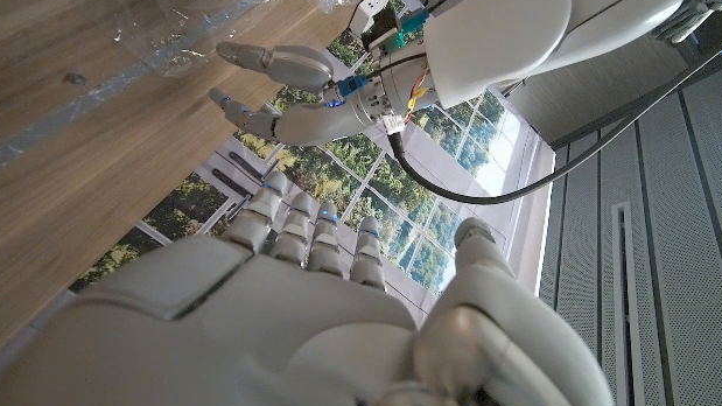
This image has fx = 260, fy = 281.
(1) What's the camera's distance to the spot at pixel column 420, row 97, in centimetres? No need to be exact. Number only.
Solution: 25
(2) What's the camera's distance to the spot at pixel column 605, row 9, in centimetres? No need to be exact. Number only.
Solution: 18
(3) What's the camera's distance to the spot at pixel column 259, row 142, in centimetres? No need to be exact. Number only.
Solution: 57
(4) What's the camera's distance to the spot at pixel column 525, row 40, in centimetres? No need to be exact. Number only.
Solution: 19
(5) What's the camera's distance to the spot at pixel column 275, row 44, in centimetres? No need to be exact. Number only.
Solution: 47
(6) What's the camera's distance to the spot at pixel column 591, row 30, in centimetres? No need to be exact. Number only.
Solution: 19
